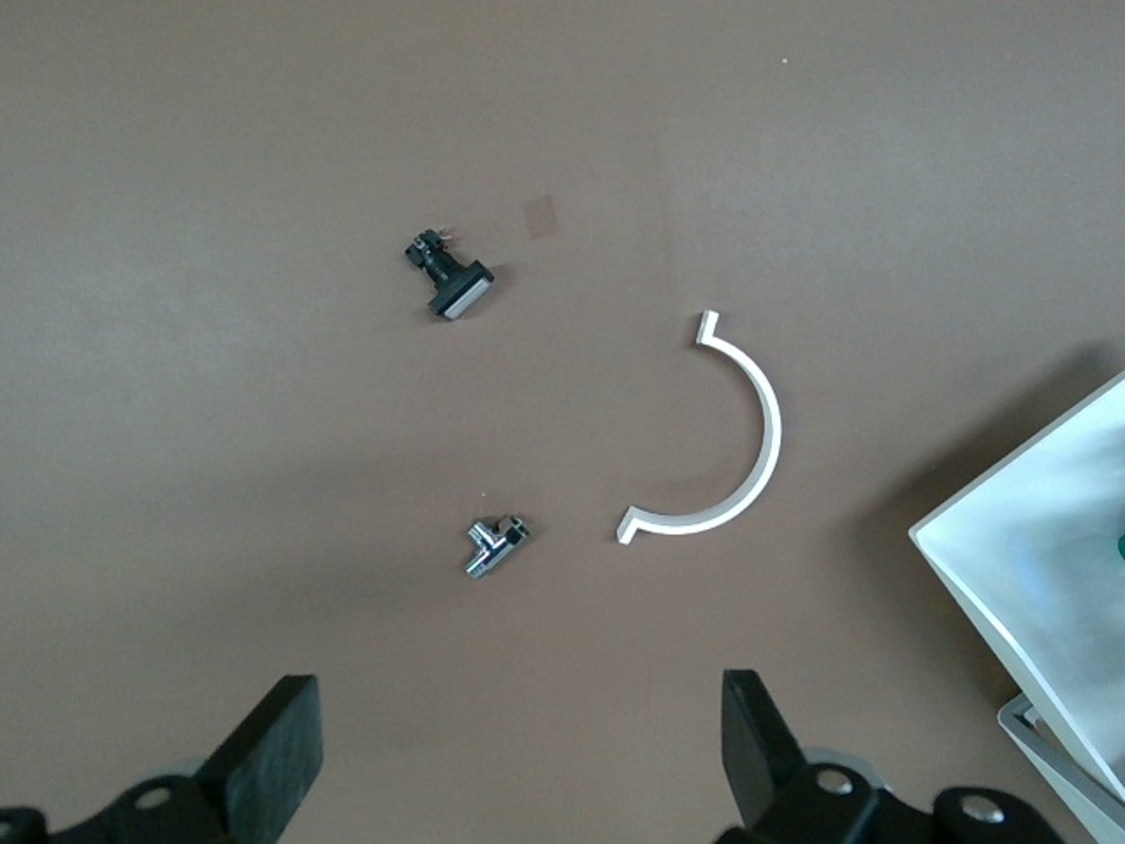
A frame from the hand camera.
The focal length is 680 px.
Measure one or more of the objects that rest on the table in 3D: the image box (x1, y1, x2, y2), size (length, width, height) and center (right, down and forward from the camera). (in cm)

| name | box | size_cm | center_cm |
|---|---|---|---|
| metal tee fitting | [466, 515, 529, 578] | [6.0, 3.4, 1.8] | [-5.9, 9.7, 55.5] |

